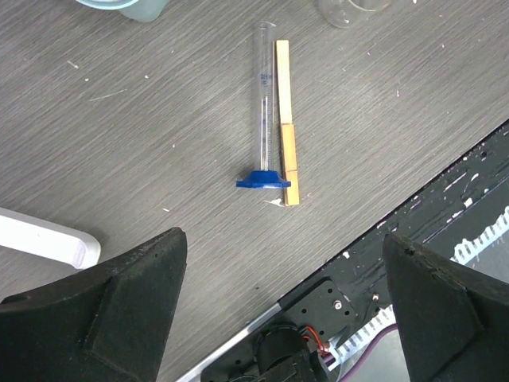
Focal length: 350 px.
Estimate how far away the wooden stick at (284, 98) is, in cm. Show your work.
Actual span ≈ 17.5 cm
Edge pixels: (281, 40), (292, 205)
Apparent span = √((292 - 281)² + (205 - 40)²) = 165 px
Depth = focal length · actual span / apparent span = 350 · 17.5 / 165 = 37.1 cm
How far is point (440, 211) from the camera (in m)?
0.443
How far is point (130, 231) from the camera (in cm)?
36.9
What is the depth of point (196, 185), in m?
0.374
